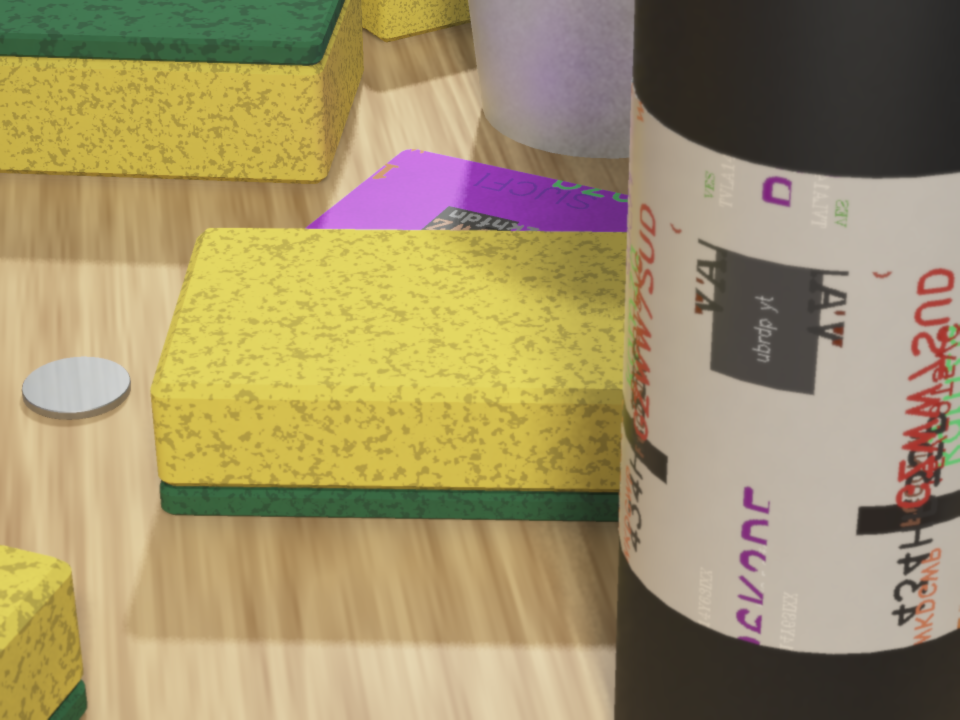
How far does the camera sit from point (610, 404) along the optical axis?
41.2cm

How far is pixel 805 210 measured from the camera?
293 mm

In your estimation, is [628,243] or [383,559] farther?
[383,559]

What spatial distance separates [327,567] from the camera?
415mm

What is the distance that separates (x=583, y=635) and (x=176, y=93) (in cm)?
20.1

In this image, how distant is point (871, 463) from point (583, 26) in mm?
249

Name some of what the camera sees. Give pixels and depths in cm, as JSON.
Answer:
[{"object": "coin", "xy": [76, 388], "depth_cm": 46.5}]

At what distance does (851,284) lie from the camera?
0.297 metres

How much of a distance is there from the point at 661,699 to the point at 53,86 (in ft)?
0.852

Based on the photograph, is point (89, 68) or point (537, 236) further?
point (89, 68)

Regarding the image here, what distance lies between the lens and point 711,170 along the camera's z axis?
0.298 meters

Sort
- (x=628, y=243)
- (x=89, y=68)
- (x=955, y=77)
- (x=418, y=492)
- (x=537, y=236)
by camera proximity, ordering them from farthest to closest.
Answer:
(x=89, y=68) > (x=537, y=236) > (x=418, y=492) > (x=628, y=243) > (x=955, y=77)

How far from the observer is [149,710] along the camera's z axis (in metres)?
0.380

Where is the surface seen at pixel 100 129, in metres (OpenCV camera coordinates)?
(-0.090, -0.055, 0.546)

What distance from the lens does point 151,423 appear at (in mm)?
457

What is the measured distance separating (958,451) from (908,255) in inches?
1.33

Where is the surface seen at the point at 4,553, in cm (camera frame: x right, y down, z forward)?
(-7.6, 3.1, 36.6)

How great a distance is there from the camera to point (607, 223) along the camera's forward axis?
0.529 meters
